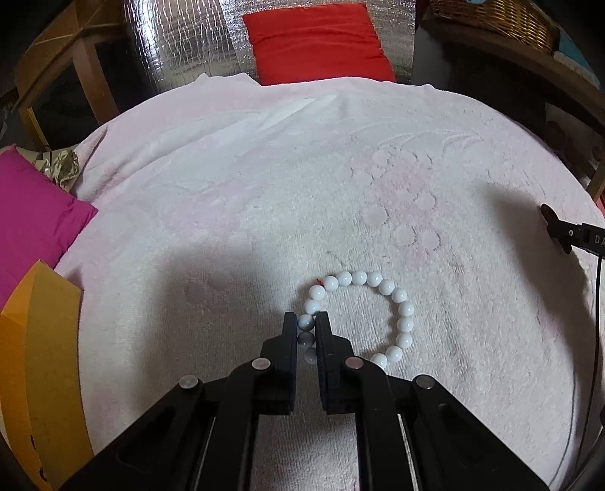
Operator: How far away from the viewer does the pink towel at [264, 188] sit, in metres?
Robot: ~0.196 m.
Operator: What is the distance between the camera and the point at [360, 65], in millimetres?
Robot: ~458 mm.
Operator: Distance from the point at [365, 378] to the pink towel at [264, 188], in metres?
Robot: ~0.172 m.
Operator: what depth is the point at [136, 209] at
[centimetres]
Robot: ~22.0 cm.
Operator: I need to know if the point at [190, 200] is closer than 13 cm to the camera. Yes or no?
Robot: No.
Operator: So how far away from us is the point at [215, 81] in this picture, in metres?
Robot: ~0.342 m.
